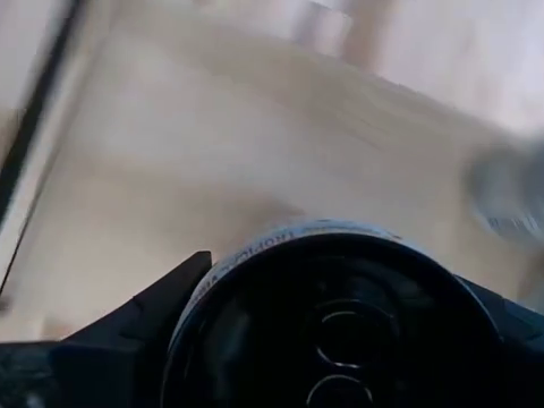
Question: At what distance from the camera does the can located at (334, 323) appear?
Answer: Close to 0.062 m.

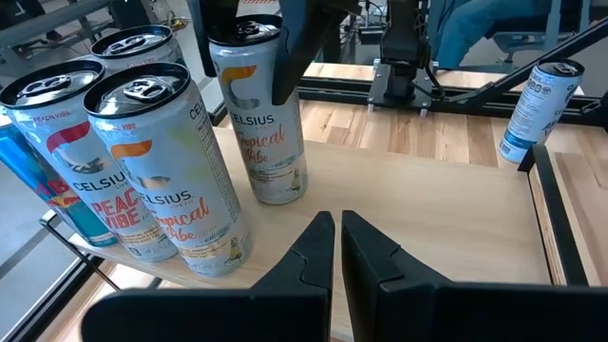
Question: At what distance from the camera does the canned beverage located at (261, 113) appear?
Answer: Close to 0.222 m.

